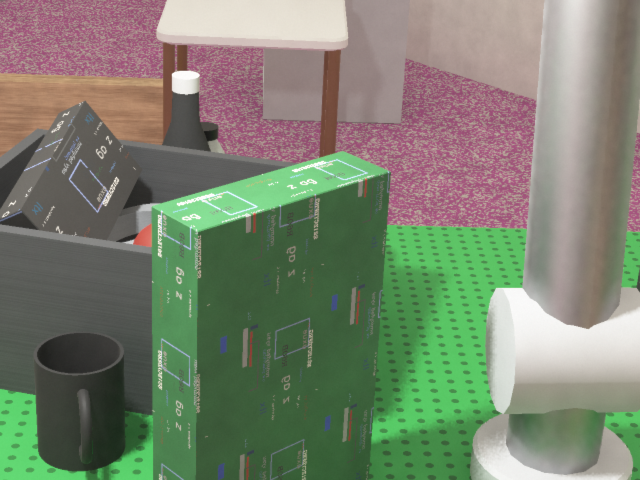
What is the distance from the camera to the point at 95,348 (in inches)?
49.04

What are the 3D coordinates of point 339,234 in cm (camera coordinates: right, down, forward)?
(1.5, -0.4, 107.6)

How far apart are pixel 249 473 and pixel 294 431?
0.169ft

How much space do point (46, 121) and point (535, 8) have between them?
61.72 inches

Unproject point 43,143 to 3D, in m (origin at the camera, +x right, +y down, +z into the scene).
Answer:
(-0.278, -0.097, 1.378)

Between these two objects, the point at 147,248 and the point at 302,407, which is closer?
the point at 302,407

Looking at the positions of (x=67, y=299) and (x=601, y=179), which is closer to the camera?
(x=601, y=179)

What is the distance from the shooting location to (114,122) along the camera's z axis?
3427mm

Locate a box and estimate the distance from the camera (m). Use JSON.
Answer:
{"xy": [73, 179], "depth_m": 1.350}

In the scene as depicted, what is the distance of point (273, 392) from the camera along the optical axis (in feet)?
3.566

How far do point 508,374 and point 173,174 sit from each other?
0.492m

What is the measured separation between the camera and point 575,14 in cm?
106.2

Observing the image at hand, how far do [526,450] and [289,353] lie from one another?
0.244 m

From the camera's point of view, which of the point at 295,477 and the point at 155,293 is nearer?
the point at 155,293

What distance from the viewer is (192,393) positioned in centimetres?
103.1

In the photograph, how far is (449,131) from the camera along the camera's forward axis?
3938 millimetres

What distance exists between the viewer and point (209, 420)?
3.436 ft

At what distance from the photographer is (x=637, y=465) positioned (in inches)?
49.70
